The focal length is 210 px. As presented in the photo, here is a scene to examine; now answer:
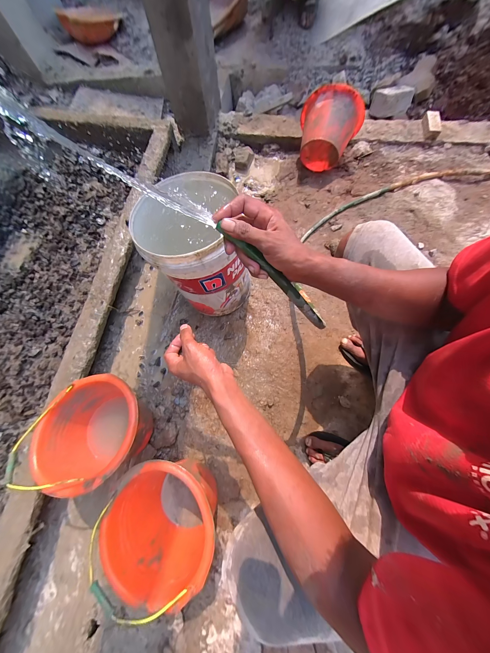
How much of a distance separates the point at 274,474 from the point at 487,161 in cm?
169.9

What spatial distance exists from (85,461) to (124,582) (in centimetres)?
30.2

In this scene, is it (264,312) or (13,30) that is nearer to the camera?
(264,312)

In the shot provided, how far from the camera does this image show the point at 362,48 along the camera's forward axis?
1370mm

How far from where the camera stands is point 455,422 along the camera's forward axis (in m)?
0.243

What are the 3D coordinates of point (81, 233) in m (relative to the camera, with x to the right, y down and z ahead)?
(-0.700, -0.398, 0.920)

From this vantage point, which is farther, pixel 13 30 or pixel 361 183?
pixel 13 30

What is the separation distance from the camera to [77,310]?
0.819 metres

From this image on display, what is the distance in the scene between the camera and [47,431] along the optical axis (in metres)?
0.590

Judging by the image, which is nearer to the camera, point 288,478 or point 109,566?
point 288,478

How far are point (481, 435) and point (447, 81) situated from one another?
206.6cm

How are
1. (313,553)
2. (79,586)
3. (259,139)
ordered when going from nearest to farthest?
(313,553) → (79,586) → (259,139)

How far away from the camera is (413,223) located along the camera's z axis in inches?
34.40

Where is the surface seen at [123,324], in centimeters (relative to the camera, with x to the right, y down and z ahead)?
(-48.4, -0.8, 85.6)

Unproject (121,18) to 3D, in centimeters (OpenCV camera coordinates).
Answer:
(-88.0, -219.7, 152.8)

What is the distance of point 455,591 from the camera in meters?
0.153

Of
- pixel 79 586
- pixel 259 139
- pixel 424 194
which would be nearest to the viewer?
pixel 79 586

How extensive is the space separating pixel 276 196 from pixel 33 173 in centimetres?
114.6

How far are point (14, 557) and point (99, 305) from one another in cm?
70.0

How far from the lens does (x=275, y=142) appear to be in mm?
1150

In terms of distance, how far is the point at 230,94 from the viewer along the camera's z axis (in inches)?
49.16

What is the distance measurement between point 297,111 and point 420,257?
5.436 feet

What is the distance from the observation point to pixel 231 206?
0.955 feet
